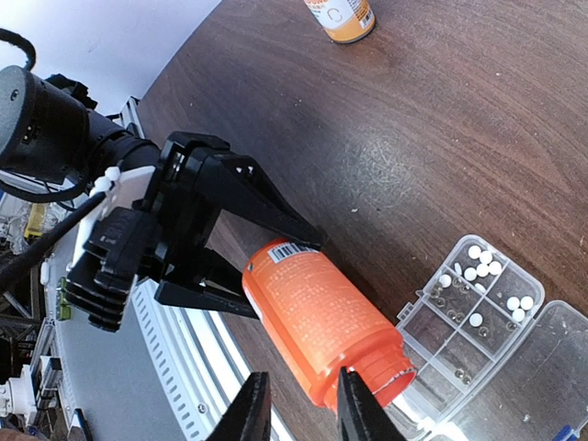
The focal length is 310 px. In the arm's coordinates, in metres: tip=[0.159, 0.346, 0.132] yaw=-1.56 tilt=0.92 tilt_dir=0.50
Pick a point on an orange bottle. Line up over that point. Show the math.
Orange bottle: at (325, 328)
Where the gripper would land: (340, 374)
Error right in the picture ≈ -0.009 m
Error up in the picture ≈ 0.020 m
Picture right, in the arm's axes = (cos(yaw), sin(yaw)) = (cos(-1.56), sin(-1.56)) = (0.011, -1.000)
Picture up, in the arm's axes = (-sin(yaw), cos(yaw)) = (1.000, 0.011)
Move = error right * picture right + error up * picture up = -0.009 * (0.011, -1.000) + 0.020 * (1.000, 0.011) = (0.020, 0.009) m
New position = tip + move = (0.159, 0.346) + (0.020, 0.009) = (0.179, 0.355) m
Length of the move = sqrt(0.020^2 + 0.009^2) = 0.022 m
Lined up to begin with (within 0.02 m)? 0.022 >= 0.02, so no
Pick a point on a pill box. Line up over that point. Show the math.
Pill box: at (503, 378)
Where the gripper would land: (340, 374)
Error right in the picture ≈ 0.068 m
Error up in the picture ≈ -0.023 m
Picture right, in the arm's axes = (cos(yaw), sin(yaw)) = (cos(-1.56), sin(-1.56)) = (0.011, -1.000)
Picture up, in the arm's axes = (-sin(yaw), cos(yaw)) = (1.000, 0.011)
Move = error right * picture right + error up * picture up = 0.068 * (0.011, -1.000) + (-0.023) * (1.000, 0.011) = (-0.022, -0.068) m
New position = tip + move = (0.159, 0.346) + (-0.022, -0.068) = (0.137, 0.278) m
Length of the move = sqrt((-0.022)^2 + (-0.068)^2) = 0.071 m
Lined up to begin with (within 0.02 m)? 0.071 >= 0.02, so no
